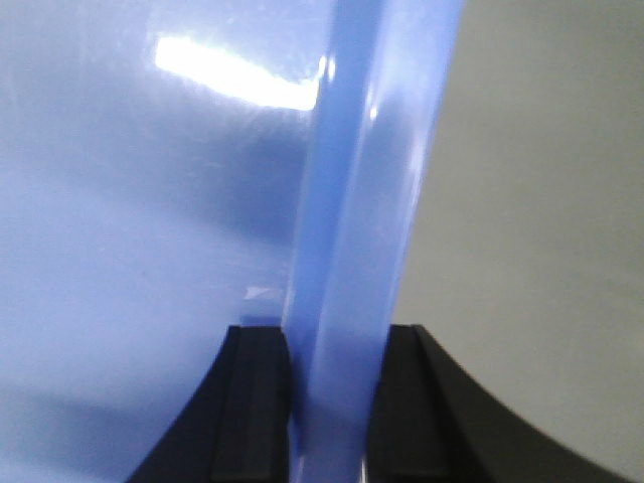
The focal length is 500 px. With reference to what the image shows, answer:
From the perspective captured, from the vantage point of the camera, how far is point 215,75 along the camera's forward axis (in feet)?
0.456

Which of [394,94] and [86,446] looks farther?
[86,446]

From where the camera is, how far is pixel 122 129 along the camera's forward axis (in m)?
0.139

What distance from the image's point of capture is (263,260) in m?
0.150

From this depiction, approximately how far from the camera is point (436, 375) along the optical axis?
0.286 feet

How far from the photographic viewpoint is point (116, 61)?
135 millimetres

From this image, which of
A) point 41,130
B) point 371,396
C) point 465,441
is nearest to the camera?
point 465,441

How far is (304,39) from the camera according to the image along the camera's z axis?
138mm

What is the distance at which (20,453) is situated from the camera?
161mm

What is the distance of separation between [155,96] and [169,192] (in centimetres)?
2.7

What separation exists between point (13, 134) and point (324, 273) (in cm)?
9.7

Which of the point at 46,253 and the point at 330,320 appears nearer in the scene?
the point at 330,320

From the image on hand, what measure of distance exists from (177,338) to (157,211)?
0.130ft

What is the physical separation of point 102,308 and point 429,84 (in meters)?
0.111

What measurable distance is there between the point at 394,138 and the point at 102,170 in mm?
88

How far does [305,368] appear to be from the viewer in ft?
0.322

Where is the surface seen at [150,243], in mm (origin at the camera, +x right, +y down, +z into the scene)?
(-50, 5, 145)

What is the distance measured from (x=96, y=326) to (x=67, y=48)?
79 millimetres

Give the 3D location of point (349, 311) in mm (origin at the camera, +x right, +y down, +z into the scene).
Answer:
(5, 16, 93)

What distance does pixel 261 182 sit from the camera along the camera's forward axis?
0.482 feet

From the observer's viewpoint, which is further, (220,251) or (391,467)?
(220,251)

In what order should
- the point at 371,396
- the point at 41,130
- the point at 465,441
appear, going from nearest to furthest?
the point at 465,441, the point at 371,396, the point at 41,130

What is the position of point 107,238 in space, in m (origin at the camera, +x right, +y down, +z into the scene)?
(-0.062, 0.004, 0.144)
